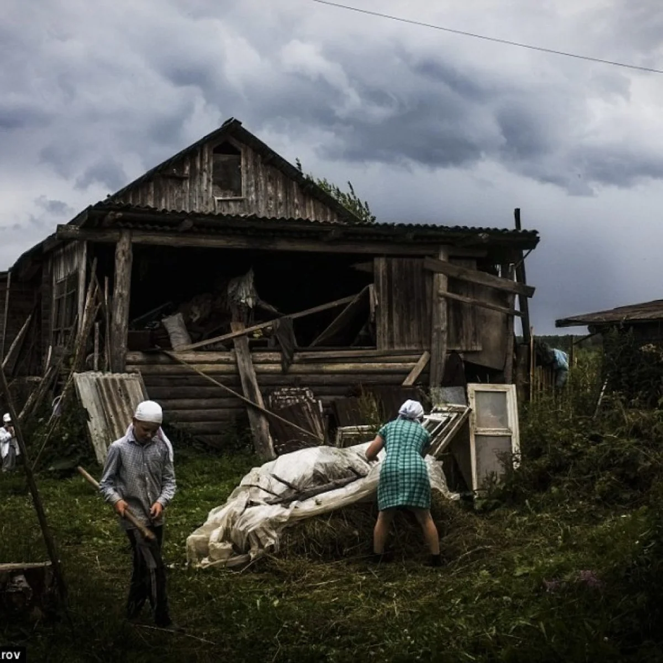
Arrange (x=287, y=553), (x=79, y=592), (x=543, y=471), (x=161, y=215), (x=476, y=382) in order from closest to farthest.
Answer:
(x=79, y=592) → (x=287, y=553) → (x=543, y=471) → (x=161, y=215) → (x=476, y=382)

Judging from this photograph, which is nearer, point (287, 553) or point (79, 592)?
point (79, 592)

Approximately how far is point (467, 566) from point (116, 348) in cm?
818

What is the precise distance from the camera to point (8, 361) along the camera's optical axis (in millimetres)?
19953

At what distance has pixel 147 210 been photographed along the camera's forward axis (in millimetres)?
14219

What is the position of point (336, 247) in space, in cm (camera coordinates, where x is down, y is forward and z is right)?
(-145, 1582, 9)

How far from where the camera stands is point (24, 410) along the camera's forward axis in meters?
15.0

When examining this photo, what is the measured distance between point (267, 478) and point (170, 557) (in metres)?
1.17

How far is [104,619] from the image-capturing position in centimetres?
609

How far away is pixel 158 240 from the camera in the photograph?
14719 millimetres

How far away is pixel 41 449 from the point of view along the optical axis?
519 inches

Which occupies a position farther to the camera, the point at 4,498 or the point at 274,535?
the point at 4,498

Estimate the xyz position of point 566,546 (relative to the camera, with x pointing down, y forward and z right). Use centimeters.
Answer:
(185, 789, 202)

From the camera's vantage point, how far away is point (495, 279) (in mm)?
16500

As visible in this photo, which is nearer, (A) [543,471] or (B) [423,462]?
(B) [423,462]

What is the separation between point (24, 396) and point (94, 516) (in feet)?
27.4

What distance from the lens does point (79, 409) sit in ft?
45.0

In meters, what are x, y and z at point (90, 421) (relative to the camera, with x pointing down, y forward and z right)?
(1.33, 13.48, -3.55)

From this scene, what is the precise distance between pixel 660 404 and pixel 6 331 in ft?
47.4

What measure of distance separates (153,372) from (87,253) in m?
2.30

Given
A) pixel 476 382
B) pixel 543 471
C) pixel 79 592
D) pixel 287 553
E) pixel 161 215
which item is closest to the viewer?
pixel 79 592

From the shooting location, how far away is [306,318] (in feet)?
60.6

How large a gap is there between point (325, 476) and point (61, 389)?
7.85 meters
